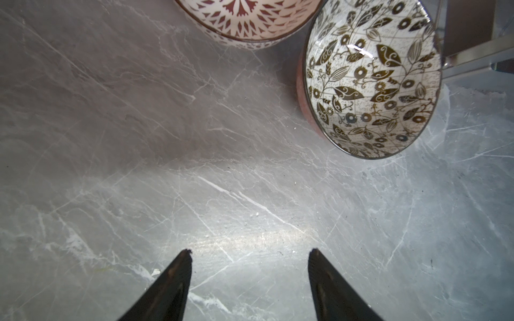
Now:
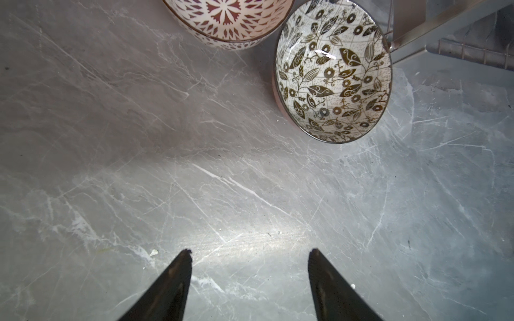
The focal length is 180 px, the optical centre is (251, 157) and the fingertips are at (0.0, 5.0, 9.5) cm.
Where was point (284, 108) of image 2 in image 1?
[311, 112]
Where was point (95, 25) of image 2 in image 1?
[87, 15]
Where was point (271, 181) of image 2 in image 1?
[285, 196]
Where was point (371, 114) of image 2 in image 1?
[410, 125]
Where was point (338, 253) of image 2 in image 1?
[354, 272]
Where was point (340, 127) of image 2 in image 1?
[371, 137]
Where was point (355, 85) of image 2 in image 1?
[390, 89]
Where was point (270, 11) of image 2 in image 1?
[294, 1]
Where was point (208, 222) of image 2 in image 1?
[215, 241]
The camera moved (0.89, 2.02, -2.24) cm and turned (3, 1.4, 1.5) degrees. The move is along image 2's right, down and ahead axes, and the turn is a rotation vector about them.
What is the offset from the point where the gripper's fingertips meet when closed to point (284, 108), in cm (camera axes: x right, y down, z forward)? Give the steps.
Match in image 1: (311, 112)
Lens distortion: small
Without the rotation = (311, 112) rotated by (-3, -1.4, -1.5) degrees = (304, 121)
Shift in x = 304 - 284 = 20 px
Pixels from centre = 304 - 251 = 53 px
Depth = (focal length * move right - pixels from centre * move ahead) / shift = (180 * 0.89 - 53 * (-2.24)) / 20 = (160.2 - (-118.72)) / 20 = 278.92 / 20 = 13.9 cm
Right of the camera ~ 2.6 cm
Down from the camera ~ -3.5 cm
Offset = (right, down, depth) - fingertips = (2.6, -3.5, 13.9) - (0.0, 5.0, 9.5) = (2.6, -8.5, 4.4) cm
Is that point where the fingertips would close? no
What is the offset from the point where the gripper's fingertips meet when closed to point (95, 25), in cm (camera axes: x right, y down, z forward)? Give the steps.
Match in image 1: (87, 15)
Lens distortion: small
Without the rotation = (87, 15) rotated by (-3, -1.4, -1.5) degrees = (82, 31)
Shift in x = 82 - 95 = -13 px
Pixels from centre = 82 - 251 = -169 px
Depth = (focal length * move right - pixels from centre * move ahead) / shift = (180 * 0.89 - (-169) * (-2.24)) / (-13) = (160.2 - 378.56) / (-13) = -218.36 / (-13) = 16.8 cm
Right of the camera ~ -14.5 cm
Down from the camera ~ -11.6 cm
Offset = (right, down, depth) - fingertips = (-14.5, -11.6, 16.8) - (0.0, 5.0, 9.5) = (-14.5, -16.6, 7.3) cm
Is that point where the fingertips would close? no
